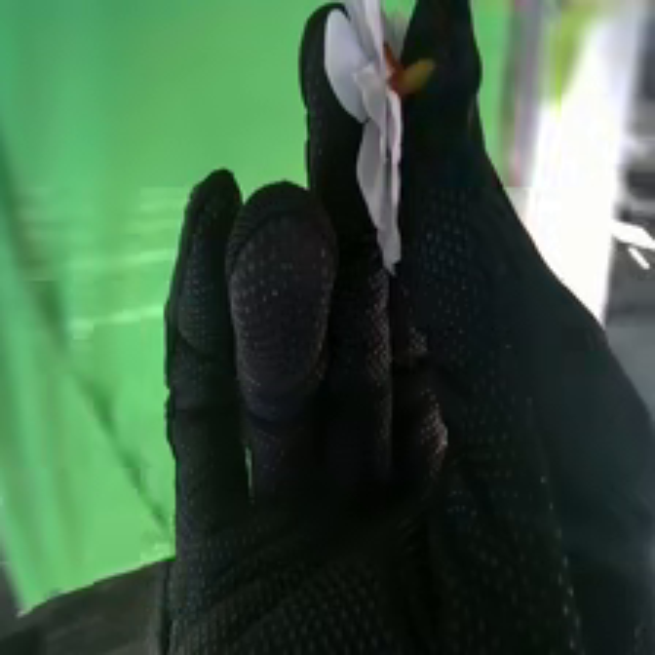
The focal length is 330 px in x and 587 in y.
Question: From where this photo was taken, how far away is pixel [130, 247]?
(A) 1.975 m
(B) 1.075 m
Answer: B

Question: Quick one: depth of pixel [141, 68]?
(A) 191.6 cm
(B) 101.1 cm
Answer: B

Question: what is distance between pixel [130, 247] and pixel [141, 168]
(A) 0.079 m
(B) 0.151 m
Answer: B

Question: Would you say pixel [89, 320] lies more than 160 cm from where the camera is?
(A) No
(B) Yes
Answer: A

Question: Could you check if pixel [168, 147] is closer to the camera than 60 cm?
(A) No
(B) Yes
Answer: A

